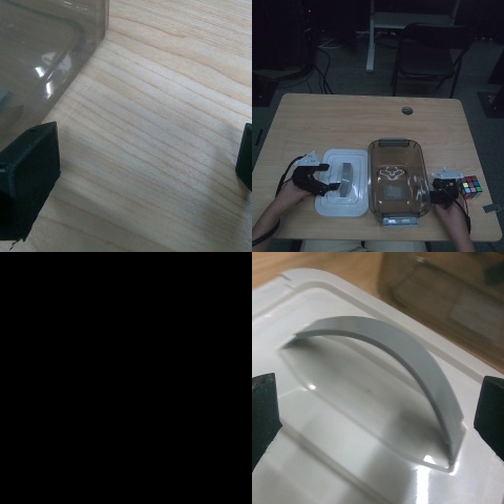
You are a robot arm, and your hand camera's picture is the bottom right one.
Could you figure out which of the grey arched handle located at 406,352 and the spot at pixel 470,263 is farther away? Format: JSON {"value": "spot at pixel 470,263"}
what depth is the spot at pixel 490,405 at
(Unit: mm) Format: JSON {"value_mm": 89}
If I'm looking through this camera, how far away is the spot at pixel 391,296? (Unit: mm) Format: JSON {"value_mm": 228}
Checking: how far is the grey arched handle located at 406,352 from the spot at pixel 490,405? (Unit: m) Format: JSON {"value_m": 0.046}
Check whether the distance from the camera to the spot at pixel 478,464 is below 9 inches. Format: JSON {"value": true}
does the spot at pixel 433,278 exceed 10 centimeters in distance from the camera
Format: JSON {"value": true}
